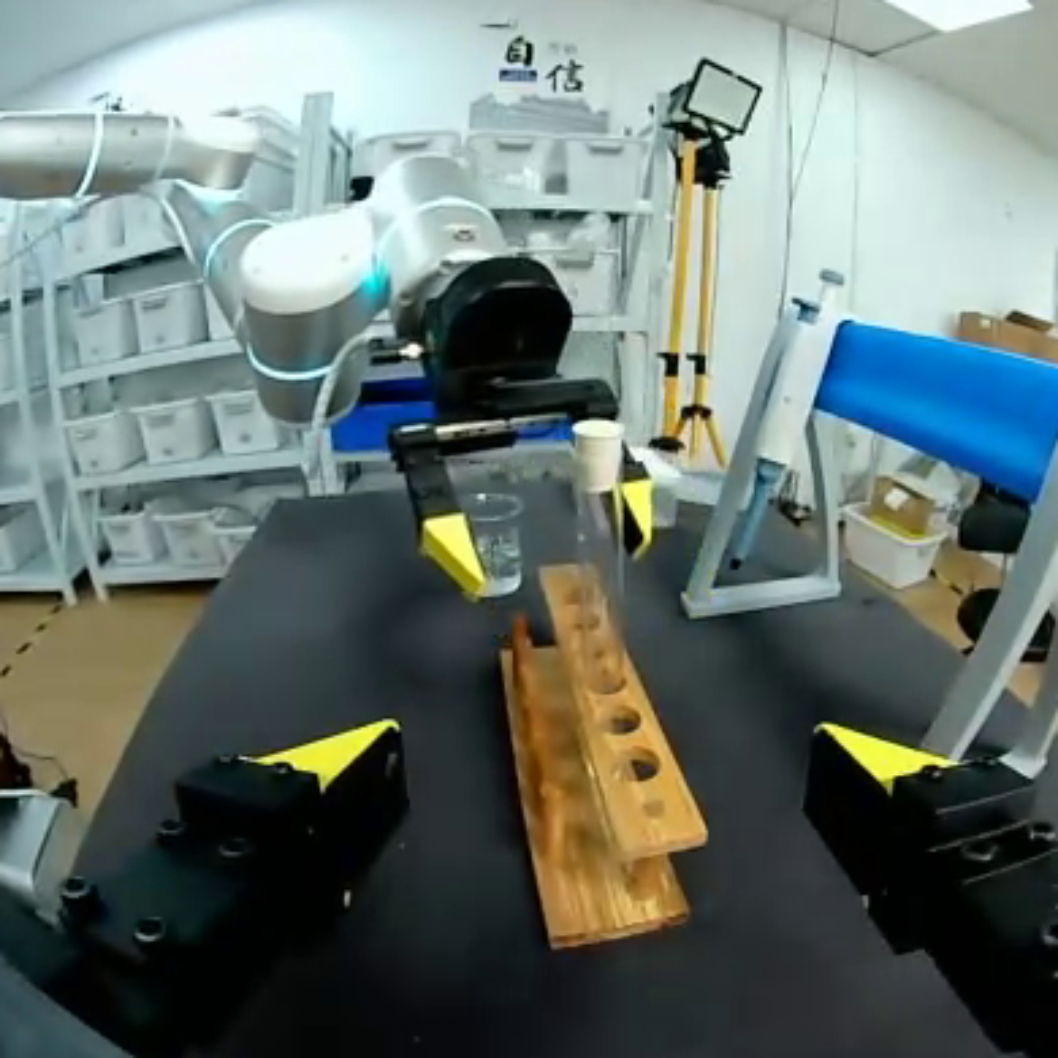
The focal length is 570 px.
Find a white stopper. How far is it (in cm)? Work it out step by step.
Position in the image: (595, 438)
Opposite edges: (598, 421), (598, 492)
Size in the image = 492 - 421 = 71 px
Physical size: about 2.9 cm
Distance = focal length * physical size / size in the image = 570 * 2.9 / 71 = 23.3 cm
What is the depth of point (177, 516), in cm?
168.4
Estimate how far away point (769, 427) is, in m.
0.389
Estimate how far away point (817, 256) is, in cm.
248.9
